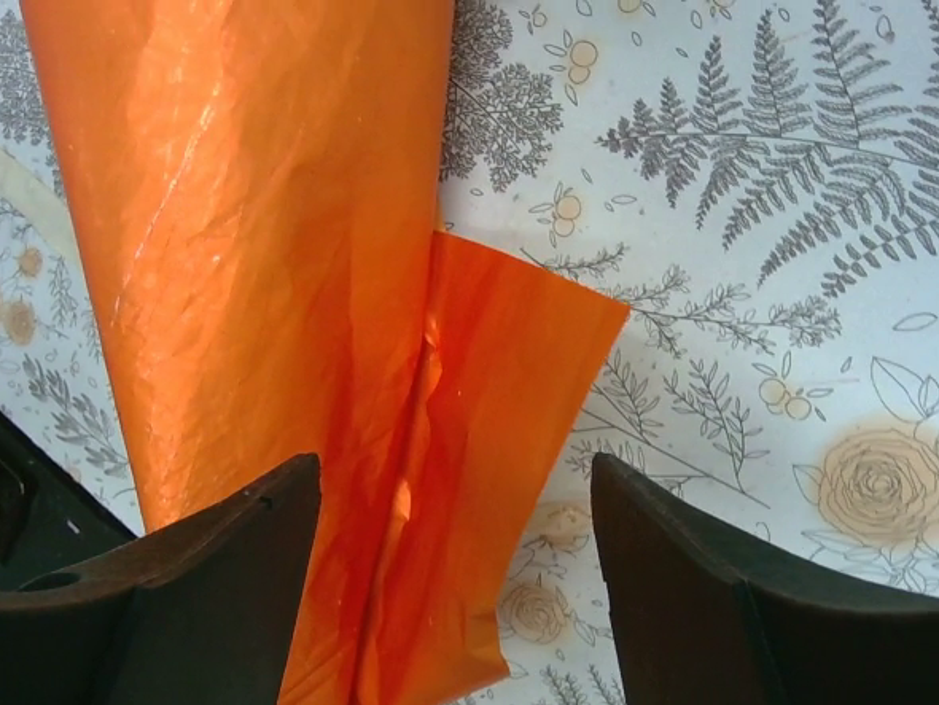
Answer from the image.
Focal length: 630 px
On which side of the floral-print cloth at (721, 163) does the gripper appear in the picture, right or left?
Answer:
Left.
As seen in the picture, which way should the gripper move horizontally to make room between itself and the orange paper at (247, 144)?
Answer:
Right.
would the gripper's fingertips end up beyond the orange paper at (247, 144) after going 20 cm forward? True or false?
Answer:
True.
